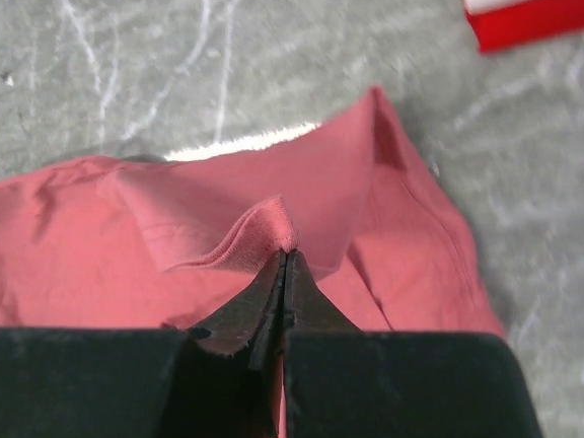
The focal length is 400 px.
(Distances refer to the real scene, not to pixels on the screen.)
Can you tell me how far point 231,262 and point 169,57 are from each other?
204 millimetres

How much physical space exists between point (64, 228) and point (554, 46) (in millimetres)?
389

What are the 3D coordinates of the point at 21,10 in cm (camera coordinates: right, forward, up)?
(-22.6, 33.3, 17.5)

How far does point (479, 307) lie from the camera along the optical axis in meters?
0.243

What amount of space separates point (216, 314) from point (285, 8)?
0.237 metres

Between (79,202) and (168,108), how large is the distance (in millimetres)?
119

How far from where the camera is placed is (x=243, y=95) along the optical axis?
0.280m

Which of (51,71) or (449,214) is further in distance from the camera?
(51,71)

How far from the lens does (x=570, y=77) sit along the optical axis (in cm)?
21.5

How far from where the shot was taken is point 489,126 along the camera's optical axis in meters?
0.233

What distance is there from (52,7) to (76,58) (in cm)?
4.6

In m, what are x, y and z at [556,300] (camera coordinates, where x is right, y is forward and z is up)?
(0.160, 0.236, -0.050)

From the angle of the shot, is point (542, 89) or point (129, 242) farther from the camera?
point (129, 242)

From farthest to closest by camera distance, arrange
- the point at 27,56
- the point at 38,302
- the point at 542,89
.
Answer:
the point at 38,302
the point at 27,56
the point at 542,89

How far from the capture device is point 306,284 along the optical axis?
0.107 metres

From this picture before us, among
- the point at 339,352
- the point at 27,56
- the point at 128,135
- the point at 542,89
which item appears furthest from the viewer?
the point at 27,56

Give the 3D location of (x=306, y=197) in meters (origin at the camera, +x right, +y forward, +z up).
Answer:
(0.009, 0.254, 0.014)

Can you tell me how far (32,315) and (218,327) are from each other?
38.8cm

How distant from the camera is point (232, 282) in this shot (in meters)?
0.308

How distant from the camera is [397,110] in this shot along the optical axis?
24.8 centimetres

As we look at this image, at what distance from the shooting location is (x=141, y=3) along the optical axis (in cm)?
29.5

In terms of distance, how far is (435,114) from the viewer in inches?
9.51

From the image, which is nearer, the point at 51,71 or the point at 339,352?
the point at 339,352
